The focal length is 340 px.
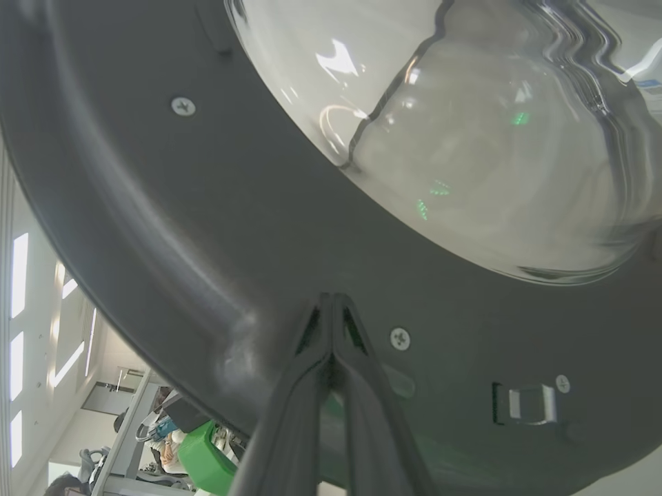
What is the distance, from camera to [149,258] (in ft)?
0.344

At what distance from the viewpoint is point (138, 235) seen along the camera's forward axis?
0.106 m

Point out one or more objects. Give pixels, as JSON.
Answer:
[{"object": "metal latch", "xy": [529, 403]}, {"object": "screw", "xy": [398, 337]}]

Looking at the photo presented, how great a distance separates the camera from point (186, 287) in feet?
0.345

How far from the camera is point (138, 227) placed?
106 mm
